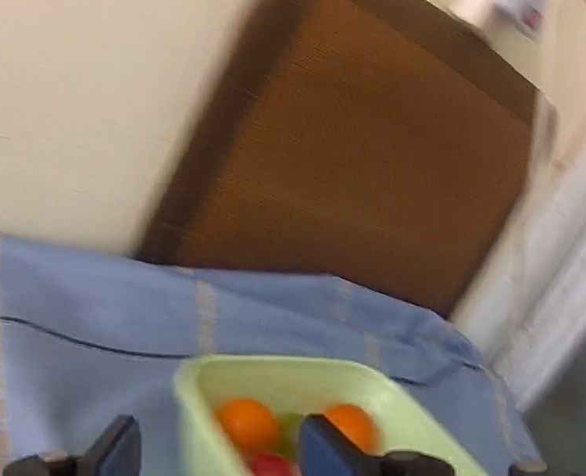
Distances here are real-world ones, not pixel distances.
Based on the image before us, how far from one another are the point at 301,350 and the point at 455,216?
0.753 feet

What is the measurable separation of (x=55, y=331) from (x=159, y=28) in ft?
0.722

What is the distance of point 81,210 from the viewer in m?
0.428

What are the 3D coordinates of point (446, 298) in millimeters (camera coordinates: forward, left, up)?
(654, -178, -68)

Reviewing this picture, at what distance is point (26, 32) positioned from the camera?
34.6 centimetres

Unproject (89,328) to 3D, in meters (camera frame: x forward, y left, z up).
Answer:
(0.370, 0.136, -0.060)

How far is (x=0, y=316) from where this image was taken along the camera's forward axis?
32.7cm

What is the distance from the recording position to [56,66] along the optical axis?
0.367 metres

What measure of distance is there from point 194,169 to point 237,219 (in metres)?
0.060

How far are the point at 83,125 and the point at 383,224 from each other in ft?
0.940

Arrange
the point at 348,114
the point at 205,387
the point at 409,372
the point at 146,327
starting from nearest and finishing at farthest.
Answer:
the point at 205,387
the point at 146,327
the point at 348,114
the point at 409,372

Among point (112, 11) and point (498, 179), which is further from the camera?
point (498, 179)

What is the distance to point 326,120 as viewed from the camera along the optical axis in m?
0.455

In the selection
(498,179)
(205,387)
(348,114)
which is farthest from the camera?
(498,179)

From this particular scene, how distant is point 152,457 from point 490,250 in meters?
0.480

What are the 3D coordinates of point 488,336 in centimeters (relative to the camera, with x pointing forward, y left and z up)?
(68.9, -24.5, -11.7)

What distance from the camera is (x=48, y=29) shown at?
35.1 centimetres

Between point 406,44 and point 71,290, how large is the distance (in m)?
0.318

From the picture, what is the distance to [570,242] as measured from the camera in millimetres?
651

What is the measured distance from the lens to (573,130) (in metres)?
0.635

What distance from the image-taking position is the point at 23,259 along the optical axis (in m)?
0.390

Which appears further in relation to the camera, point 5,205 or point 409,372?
point 409,372

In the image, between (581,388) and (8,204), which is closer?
(8,204)
